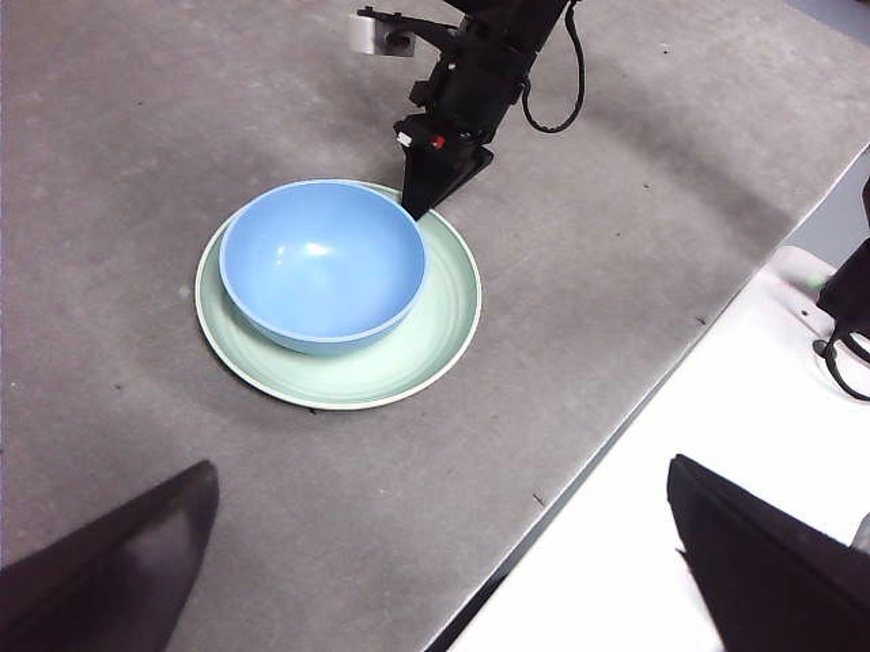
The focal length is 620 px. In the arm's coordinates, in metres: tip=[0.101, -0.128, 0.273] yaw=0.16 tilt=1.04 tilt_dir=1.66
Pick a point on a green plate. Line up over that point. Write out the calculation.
Green plate: at (442, 306)
Where the gripper would land: below the image
Offset right in the image ≈ 0.023 m
Offset up in the image ≈ 0.250 m
Image right, in the arm's axes = (cos(yaw), sin(yaw)) = (cos(0.16), sin(0.16)) = (0.987, 0.159)
Image up, in the arm's axes = (-sin(yaw), cos(yaw)) = (-0.159, 0.987)
Move = offset right × image right + offset up × image up = 0.023 × (0.987, 0.159) + 0.250 × (-0.159, 0.987) = (-0.017, 0.250) m
Goal = tip + move = (0.101, -0.128) + (-0.017, 0.250) = (0.084, 0.122) m
Distance to move = √((-0.017)² + 0.250²) = 0.251 m
Lined up already (within 0.02 m)? 0.251 ≥ 0.02, so no
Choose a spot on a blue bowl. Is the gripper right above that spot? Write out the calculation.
Blue bowl: at (322, 262)
Where the gripper would land: below the image
Offset right in the image ≈ -0.069 m
Offset up in the image ≈ 0.280 m
Image right, in the arm's axes = (cos(yaw), sin(yaw)) = (cos(0.16), sin(0.16)) = (0.987, 0.159)
Image up, in the arm's axes = (-sin(yaw), cos(yaw)) = (-0.159, 0.987)
Move = offset right × image right + offset up × image up = -0.069 × (0.987, 0.159) + 0.280 × (-0.159, 0.987) = (-0.113, 0.265) m
Goal = tip + move = (0.101, -0.128) + (-0.113, 0.265) = (-0.012, 0.137) m
Distance to move = √((-0.113)² + 0.265²) = 0.288 m
Lined up (within 0.02 m)? 0.288 ≥ 0.02, so no
